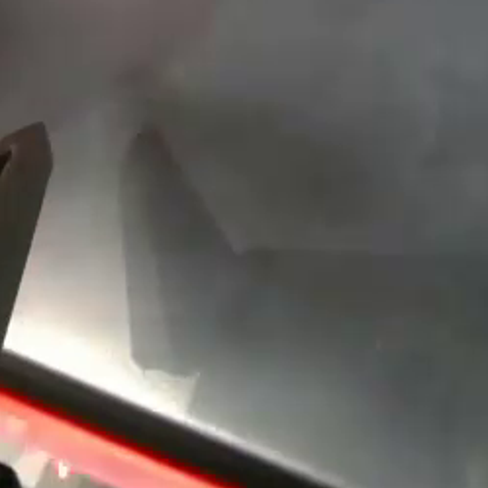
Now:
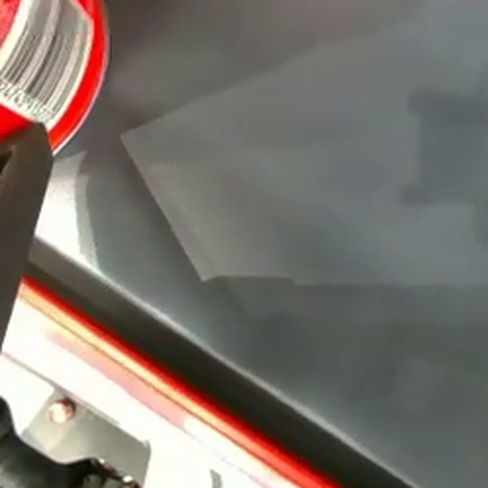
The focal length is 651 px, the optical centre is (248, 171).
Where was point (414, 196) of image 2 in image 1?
[172, 186]
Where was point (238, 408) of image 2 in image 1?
[53, 398]
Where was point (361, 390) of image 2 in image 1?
[152, 359]
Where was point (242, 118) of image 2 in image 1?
hidden
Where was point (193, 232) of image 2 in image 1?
hidden
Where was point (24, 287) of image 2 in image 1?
out of view
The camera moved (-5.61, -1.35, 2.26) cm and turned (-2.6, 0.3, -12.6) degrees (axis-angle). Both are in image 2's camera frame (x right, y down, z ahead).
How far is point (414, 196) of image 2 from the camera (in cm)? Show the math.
Match in image 1: (172, 186)
Lens distortion: small
Corrected for the turn = (172, 186) rotated by (2.6, -0.3, 12.6) degrees = (170, 139)
Parallax in x = 170 - 414 = -244 px
Pixels from centre = 170 - 248 = -78 px
Depth = (focal length · move right - pixels from centre · move ahead) / parallax = (651 · (-5.61) - (-78) · 2.26) / (-244) = (-3652.11 - (-176.28)) / (-244) = -3475.83 / (-244) = 14.2 cm
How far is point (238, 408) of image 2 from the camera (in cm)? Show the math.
Match in image 1: (53, 398)
Lens distortion: small
Corrected for the turn = (53, 398) rotated by (2.6, -0.3, 12.6) degrees = (11, 318)
Parallax in x = 11 - 238 = -227 px
Pixels from centre = 11 - 248 = -237 px
Depth = (focal length · move right - pixels from centre · move ahead) / parallax = (651 · (-5.61) - (-237) · 2.26) / (-227) = (-3652.11 - (-535.62)) / (-227) = -3116.49 / (-227) = 13.7 cm
